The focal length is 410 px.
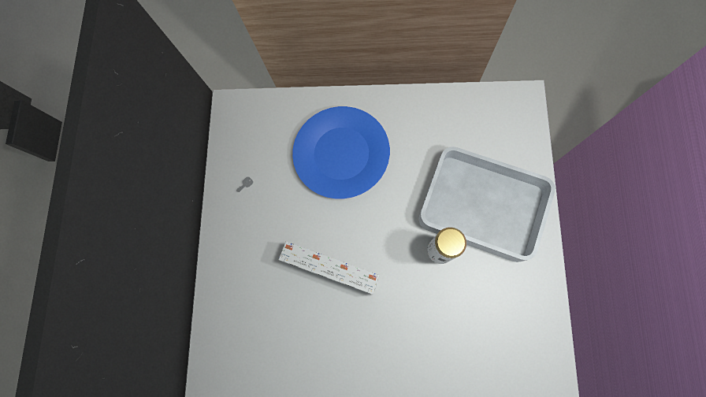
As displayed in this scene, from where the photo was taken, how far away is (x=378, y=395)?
0.778 m

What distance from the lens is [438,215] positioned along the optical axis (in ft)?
2.773

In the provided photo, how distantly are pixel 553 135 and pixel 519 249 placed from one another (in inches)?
46.10

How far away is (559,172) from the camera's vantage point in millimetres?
1453

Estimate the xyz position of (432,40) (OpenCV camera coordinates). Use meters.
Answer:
(0.248, -0.489, 1.283)

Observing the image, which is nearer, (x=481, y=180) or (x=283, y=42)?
(x=481, y=180)

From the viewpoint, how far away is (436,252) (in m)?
0.726

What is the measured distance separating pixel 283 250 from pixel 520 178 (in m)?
0.496

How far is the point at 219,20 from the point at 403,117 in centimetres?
154.3

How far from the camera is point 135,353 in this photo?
2.181 ft

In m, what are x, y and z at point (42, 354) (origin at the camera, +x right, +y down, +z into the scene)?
(-0.362, 0.183, 0.484)

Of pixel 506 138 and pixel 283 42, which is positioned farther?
pixel 283 42

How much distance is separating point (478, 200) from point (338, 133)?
0.327 metres

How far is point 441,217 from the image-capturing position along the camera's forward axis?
844mm

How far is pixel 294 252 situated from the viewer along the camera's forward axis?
0.806 m

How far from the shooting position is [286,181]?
887mm

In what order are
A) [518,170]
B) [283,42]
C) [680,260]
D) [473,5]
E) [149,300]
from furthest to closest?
[283,42]
[473,5]
[680,260]
[518,170]
[149,300]
